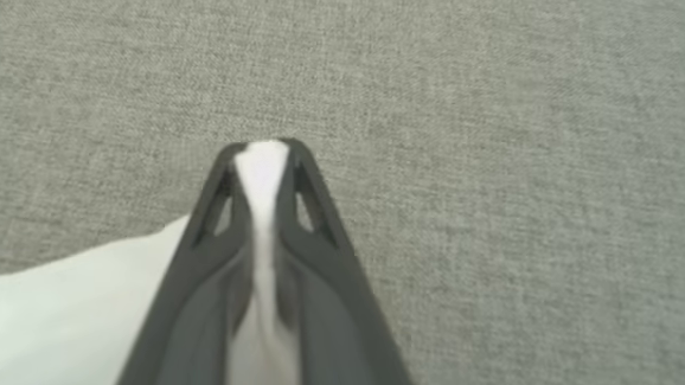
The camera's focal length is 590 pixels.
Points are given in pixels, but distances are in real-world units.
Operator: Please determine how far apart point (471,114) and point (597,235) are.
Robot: My estimate is 3.8 cm.
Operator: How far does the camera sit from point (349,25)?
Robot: The depth is 15.9 cm.
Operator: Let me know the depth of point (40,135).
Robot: 12.9 cm, roughly.
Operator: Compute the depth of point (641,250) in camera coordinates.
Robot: Estimated at 14.2 cm.
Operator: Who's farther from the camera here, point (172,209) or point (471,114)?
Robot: It's point (471,114).
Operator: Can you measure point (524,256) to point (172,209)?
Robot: Looks like 7.7 cm.
